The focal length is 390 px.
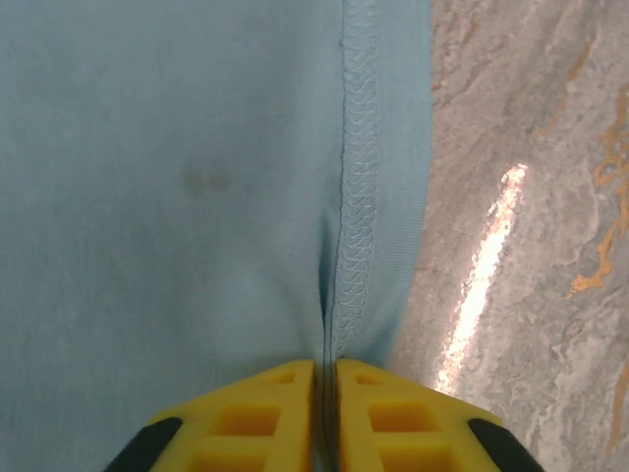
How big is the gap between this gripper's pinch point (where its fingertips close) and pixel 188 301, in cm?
3.9

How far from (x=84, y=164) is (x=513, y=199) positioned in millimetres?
105

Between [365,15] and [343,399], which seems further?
[365,15]

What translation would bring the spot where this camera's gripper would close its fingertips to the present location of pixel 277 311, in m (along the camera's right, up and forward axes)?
(-0.011, 0.017, 0.000)

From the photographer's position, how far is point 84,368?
94mm

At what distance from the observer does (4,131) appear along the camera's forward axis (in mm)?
93

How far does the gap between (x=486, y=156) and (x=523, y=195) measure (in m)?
0.01

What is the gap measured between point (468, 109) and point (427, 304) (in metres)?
0.05

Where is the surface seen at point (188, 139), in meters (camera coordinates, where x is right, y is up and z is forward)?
(-0.032, 0.024, 0.094)

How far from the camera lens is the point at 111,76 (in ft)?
0.31

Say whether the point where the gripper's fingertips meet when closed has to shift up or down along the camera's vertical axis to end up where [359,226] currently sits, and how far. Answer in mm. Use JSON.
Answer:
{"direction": "up", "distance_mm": 37}

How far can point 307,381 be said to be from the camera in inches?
3.06

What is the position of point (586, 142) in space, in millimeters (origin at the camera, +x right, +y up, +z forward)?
(65, 23, 93)

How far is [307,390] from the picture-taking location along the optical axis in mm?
74

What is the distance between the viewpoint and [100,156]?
94 mm

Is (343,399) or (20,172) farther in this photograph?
(20,172)

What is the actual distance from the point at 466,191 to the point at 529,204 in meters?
0.02

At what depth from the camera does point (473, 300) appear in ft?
0.31

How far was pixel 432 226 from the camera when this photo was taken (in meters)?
0.09

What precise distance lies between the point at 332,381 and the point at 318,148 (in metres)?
0.06

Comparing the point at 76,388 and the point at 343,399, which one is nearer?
the point at 343,399

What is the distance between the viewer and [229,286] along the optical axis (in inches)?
3.69

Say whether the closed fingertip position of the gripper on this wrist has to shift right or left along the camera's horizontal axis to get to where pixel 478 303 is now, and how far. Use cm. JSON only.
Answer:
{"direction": "right", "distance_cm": 3.8}

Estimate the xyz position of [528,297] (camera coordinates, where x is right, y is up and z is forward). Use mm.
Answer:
(51, -15, 94)
